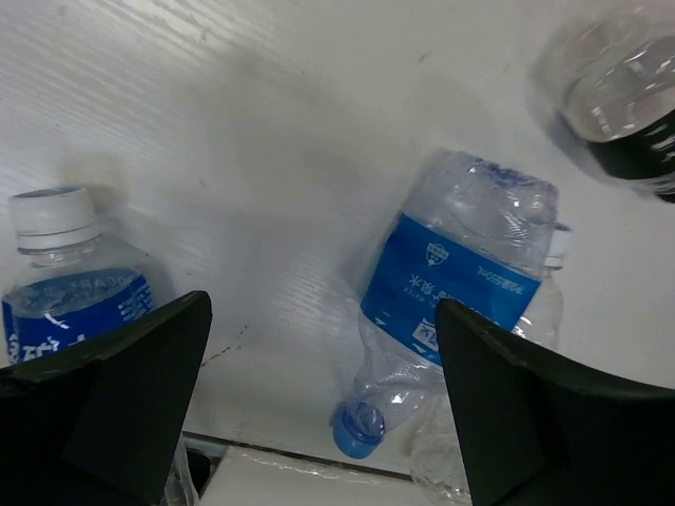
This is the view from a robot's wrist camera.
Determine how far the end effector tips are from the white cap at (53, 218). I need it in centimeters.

11.5 centimeters

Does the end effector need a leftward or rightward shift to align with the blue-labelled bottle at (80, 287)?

left

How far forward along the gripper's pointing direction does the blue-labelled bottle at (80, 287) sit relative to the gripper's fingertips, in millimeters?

17 millimeters

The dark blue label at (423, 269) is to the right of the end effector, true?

yes

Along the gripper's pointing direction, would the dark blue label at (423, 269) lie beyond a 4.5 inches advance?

no

